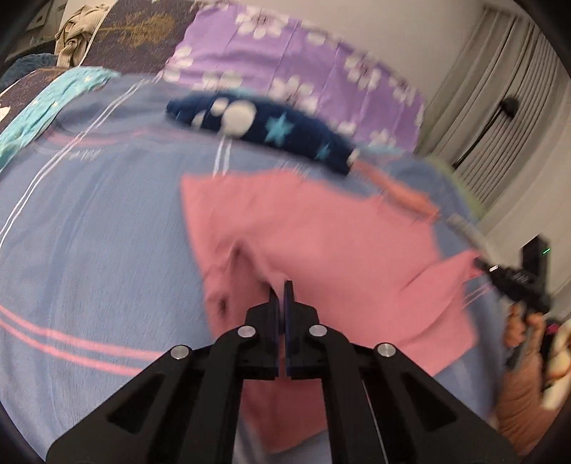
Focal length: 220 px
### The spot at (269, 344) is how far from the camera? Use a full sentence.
The estimated depth of the spot at (269, 344) from the camera is 0.073 m.

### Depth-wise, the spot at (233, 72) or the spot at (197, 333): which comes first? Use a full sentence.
Looking at the spot at (233, 72) and the spot at (197, 333), what sits nearer the lens is the spot at (197, 333).

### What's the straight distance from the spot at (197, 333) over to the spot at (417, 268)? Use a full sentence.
The distance from the spot at (197, 333) to the spot at (417, 268) is 0.293 m.

